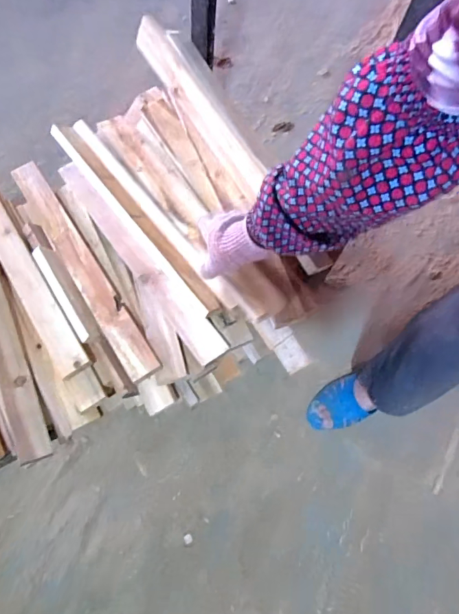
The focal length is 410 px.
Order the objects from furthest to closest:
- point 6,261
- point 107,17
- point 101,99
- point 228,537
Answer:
point 107,17
point 101,99
point 228,537
point 6,261

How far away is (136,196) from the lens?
2.259 ft

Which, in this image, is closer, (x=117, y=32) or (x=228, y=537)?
(x=228, y=537)

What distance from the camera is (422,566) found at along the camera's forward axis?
773 millimetres

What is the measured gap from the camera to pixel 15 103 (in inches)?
44.86

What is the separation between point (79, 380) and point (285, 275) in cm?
36.2

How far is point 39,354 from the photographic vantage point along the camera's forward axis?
2.196ft

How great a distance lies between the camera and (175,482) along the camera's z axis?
799 mm

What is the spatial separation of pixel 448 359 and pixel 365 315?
0.423 metres

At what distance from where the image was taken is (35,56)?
1.220 meters

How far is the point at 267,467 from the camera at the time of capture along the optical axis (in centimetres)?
83.3

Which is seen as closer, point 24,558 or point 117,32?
point 24,558

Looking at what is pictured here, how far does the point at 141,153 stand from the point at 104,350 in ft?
1.151

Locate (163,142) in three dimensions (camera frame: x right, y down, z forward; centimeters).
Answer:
(-12.1, -29.3, 74.2)

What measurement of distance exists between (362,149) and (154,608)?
801 millimetres

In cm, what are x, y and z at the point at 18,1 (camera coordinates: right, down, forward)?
(-67.5, -97.1, 131.4)

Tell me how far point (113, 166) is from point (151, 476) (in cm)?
59.1

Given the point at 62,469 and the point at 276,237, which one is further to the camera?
the point at 62,469

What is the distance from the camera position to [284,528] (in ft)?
2.564

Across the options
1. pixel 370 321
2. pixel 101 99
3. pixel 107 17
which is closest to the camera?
pixel 370 321

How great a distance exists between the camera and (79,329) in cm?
63.3

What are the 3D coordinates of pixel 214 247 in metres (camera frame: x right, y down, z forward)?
(-0.021, -0.075, 0.528)

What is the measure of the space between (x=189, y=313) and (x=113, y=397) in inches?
8.14
